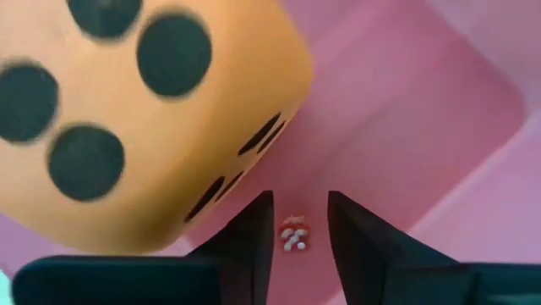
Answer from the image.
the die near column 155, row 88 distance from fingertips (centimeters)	7.3
